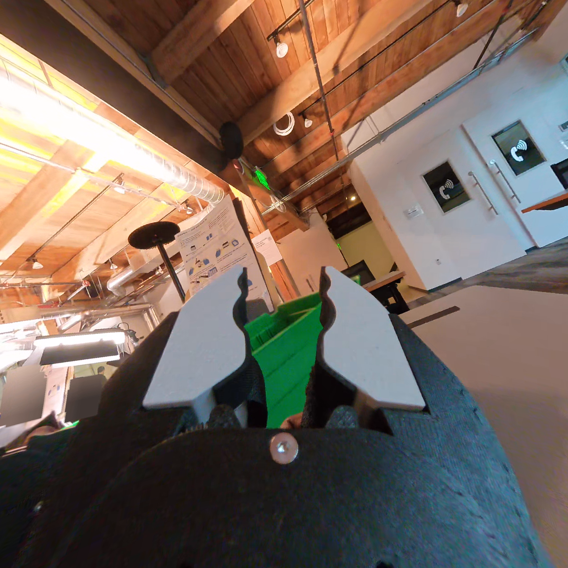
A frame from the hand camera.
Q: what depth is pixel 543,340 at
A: Approximately 266 mm
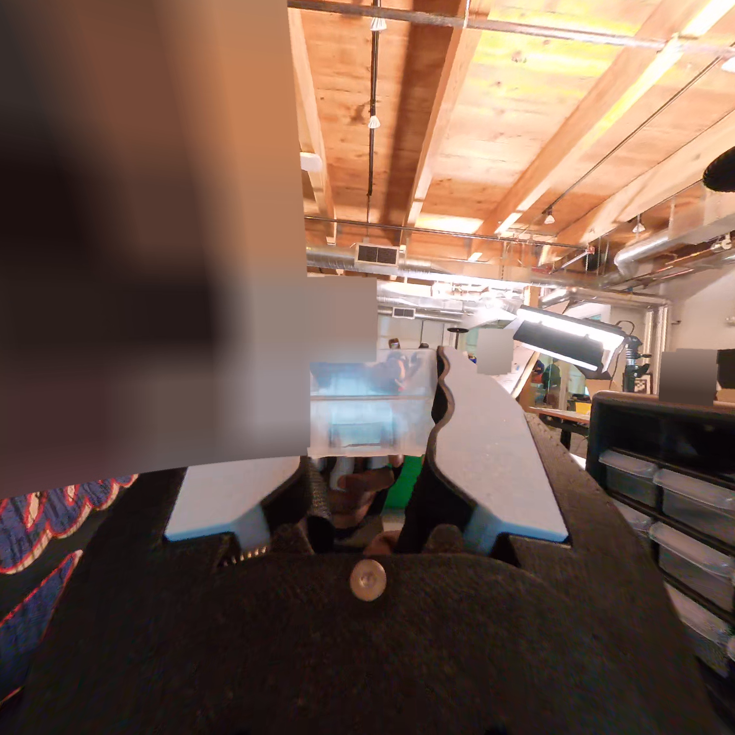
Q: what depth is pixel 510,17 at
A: Approximately 2124 mm
